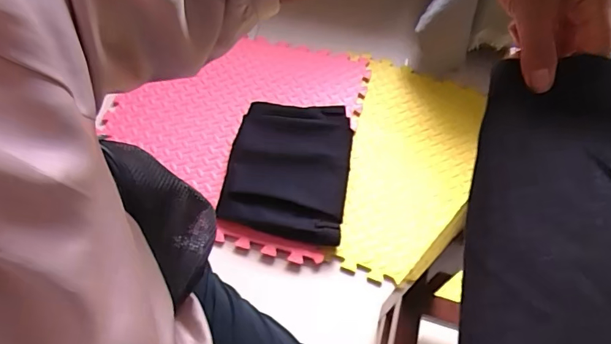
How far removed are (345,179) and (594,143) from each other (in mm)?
779

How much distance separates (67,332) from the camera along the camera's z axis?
0.711 ft

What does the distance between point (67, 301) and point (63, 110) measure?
8.9cm

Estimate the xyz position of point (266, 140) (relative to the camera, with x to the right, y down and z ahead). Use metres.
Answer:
(-0.093, -0.077, 1.108)

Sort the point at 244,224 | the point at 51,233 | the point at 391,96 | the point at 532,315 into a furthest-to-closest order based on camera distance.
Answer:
the point at 391,96 > the point at 244,224 > the point at 532,315 > the point at 51,233

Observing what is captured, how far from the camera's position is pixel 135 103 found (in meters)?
1.20

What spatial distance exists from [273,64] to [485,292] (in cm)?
112.9

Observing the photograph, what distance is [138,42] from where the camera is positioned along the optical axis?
0.989ft

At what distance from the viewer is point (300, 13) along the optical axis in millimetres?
1185

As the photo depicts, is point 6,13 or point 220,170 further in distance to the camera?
point 220,170

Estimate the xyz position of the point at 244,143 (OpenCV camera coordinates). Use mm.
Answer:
(-147, -70, 1114)

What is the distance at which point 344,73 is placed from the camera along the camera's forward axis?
1266 mm

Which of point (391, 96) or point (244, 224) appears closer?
point (244, 224)

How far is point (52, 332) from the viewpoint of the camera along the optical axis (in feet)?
0.69

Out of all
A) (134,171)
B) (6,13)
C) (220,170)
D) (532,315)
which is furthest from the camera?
(220,170)

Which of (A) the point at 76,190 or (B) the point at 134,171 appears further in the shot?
(B) the point at 134,171

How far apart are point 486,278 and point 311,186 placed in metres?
0.79

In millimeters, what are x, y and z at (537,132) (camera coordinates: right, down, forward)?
(150, -26, 304)

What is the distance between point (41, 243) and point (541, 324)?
0.24 metres

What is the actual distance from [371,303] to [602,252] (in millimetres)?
761

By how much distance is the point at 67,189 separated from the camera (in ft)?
0.67

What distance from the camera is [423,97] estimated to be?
1265mm

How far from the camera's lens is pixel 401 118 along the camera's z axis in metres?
1.22
